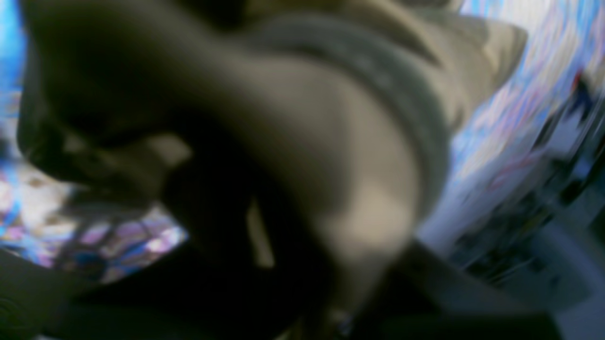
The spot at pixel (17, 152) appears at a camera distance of 0.126 metres.
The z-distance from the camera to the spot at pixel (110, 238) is 0.196 metres.
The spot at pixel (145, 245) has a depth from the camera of 0.217 metres.
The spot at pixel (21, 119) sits 0.114 metres from the camera.
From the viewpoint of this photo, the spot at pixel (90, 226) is 0.181 metres away.
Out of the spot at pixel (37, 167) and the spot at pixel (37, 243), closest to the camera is the spot at pixel (37, 167).
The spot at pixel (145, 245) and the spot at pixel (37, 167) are 0.106 metres apart.
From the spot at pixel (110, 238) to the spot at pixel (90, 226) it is 0.020 metres.
